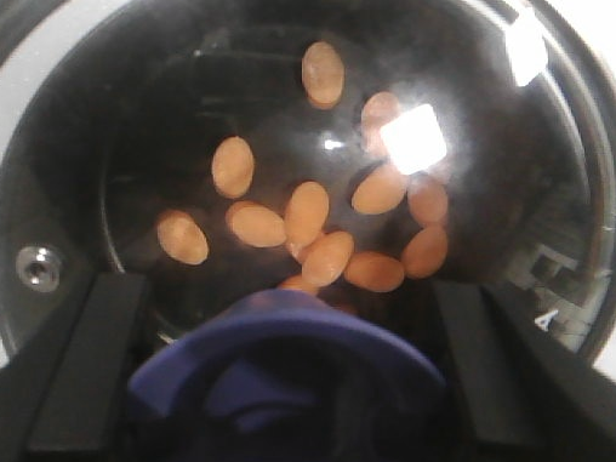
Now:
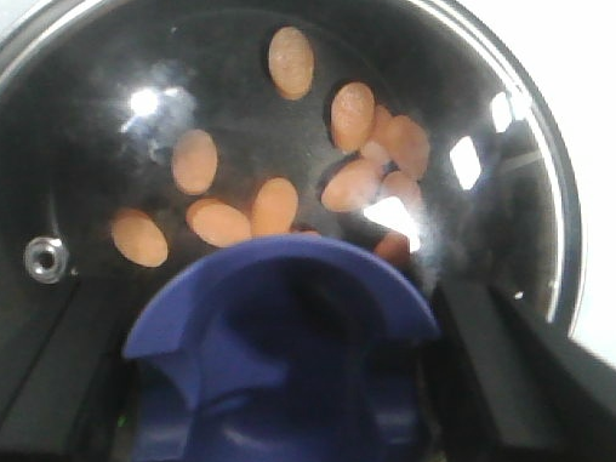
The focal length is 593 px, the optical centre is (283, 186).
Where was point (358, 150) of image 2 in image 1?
[386, 156]
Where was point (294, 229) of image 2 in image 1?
[325, 230]
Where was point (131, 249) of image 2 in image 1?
[174, 248]
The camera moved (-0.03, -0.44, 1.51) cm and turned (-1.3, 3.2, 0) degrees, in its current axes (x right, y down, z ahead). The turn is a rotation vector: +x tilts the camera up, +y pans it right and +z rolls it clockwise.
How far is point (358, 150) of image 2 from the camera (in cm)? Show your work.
In image 1: (386, 156)
Lens distortion: small
Corrected for the turn = (386, 156) rotated by (1.3, -3.2, 0) degrees = (352, 143)
Disparity in y = 143 - 150 = -7 px, too small to triangulate
Depth ≈ 22.5 cm
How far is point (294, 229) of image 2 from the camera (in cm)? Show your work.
In image 1: (325, 230)
Lens distortion: small
Corrected for the turn = (325, 230) rotated by (1.3, -3.2, 0) degrees = (292, 216)
Disparity in y = 216 - 229 = -13 px
Pixels from centre = 216 - 186 = 30 px
Depth = (focal length × move down - pixels from centre × move ahead) / disparity = (593 × (-0.44) - 30 × 1.51) / (-13) = (-260.92 - 45.3) / (-13) = -306.22 / (-13) = 23.6 cm
